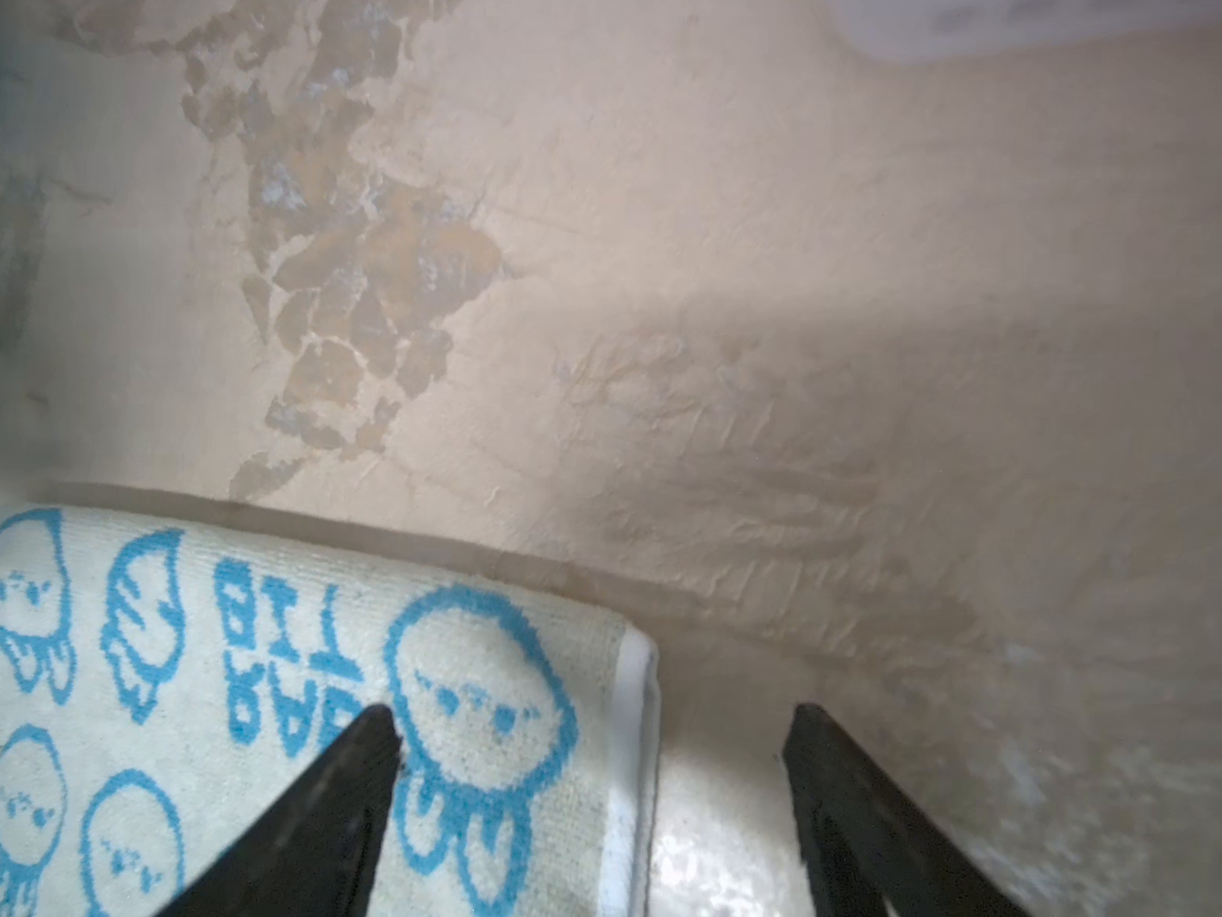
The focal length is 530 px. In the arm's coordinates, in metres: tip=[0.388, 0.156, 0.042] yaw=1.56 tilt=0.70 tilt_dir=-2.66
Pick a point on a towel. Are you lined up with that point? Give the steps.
Towel: at (171, 657)
Spot straight below the gripper: (625, 702)
Offset right in the image ≈ -0.146 m
Offset up in the image ≈ -0.002 m
Image right, in the arm's axes = (cos(yaw), sin(yaw)) = (cos(1.56), sin(1.56)) = (0.011, 1.000)
Image up, in the arm's axes = (-sin(yaw), cos(yaw)) = (-1.000, 0.011)
Move = offset right * image right + offset up * image up = -0.146 * (0.011, 1.000) + (-0.002) * (-1.000, 0.011) = (0.000, -0.146) m
New position = tip + move = (0.388, 0.156) + (0.000, -0.146) = (0.388, 0.010) m
Length of the move = sqrt(0.000^2 + (-0.146)^2) = 0.146 m
Lined up (within 0.02 m)? 0.146 >= 0.02, so no
